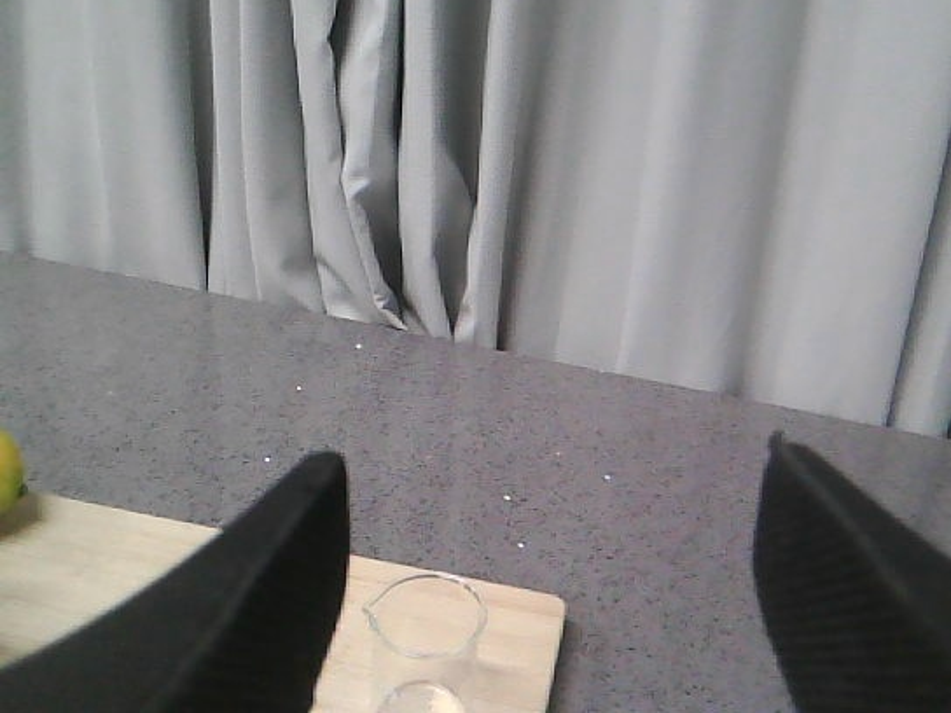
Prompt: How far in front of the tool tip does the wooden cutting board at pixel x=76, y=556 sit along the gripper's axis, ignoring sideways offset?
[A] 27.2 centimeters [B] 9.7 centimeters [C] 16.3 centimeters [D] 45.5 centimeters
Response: A

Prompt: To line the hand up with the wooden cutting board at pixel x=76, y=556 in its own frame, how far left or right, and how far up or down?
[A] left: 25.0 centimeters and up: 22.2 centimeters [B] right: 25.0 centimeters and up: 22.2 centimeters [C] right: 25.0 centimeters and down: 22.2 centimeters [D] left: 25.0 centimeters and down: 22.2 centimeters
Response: D

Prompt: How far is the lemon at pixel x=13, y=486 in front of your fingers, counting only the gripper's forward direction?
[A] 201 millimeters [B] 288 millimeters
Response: B

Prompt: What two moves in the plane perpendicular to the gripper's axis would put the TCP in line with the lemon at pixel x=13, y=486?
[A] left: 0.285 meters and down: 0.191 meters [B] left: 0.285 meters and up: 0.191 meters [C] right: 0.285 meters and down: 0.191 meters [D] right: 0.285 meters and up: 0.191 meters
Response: A

